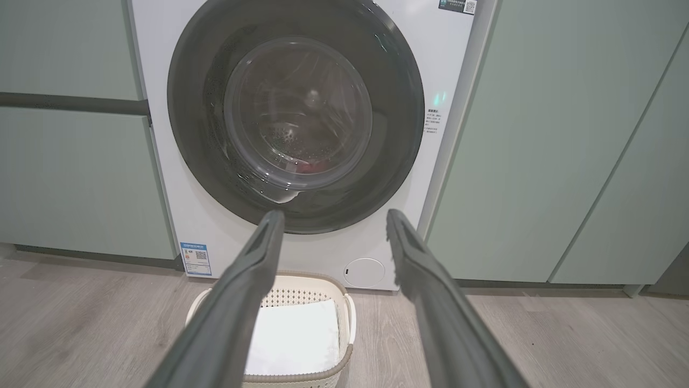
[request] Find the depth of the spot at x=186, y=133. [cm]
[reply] 52.0 cm
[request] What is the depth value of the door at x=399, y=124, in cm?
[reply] 51.7 cm
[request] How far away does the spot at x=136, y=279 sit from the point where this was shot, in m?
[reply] 0.757 m
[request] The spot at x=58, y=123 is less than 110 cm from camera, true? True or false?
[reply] true
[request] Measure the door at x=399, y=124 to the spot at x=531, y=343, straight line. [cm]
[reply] 68.9 cm
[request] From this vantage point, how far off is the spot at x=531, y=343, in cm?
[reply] 68.1 cm
